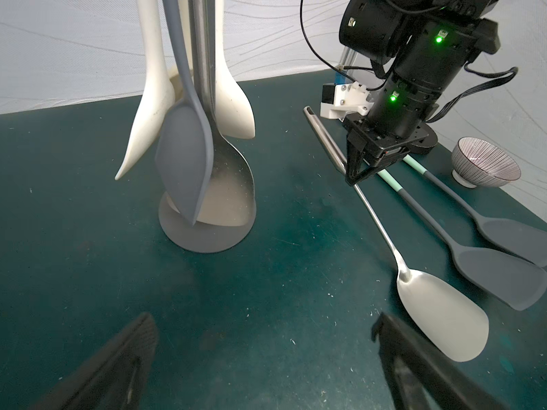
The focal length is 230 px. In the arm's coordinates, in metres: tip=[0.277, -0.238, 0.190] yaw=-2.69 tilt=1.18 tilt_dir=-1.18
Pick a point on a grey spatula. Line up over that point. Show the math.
Grey spatula: at (503, 274)
Where the gripper would land: (239, 374)
Gap right in the image ≈ 0.349 m
Gap up in the image ≈ 0.105 m
Image right, in the arm's axes = (cos(yaw), sin(yaw)) = (cos(-2.69), sin(-2.69)) = (-0.900, -0.436)
Image up, in the arm's axes = (-sin(yaw), cos(yaw)) = (0.436, -0.900)
Move = gap right · image right + gap up · image up = 0.349 · (-0.900, -0.436) + 0.105 · (0.436, -0.900) = (-0.268, -0.247) m
New position = tip + move = (0.277, -0.238) + (-0.268, -0.247) = (0.009, -0.485) m
Length of the move = √((-0.268)² + (-0.247)²) = 0.364 m
Lined up already (within 0.02 m)? 0.364 ≥ 0.02, so no
